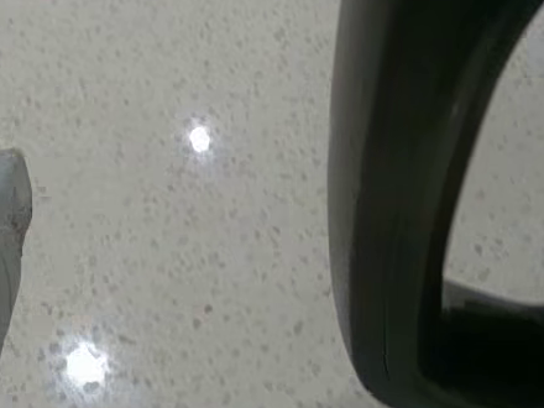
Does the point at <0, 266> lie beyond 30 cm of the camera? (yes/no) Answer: No
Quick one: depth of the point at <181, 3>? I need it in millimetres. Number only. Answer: 396
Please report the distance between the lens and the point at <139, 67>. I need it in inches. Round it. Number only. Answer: 15
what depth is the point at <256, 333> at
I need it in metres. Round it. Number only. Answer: 0.28
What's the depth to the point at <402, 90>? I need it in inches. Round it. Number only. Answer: 4
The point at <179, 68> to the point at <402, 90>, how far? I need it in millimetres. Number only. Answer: 277
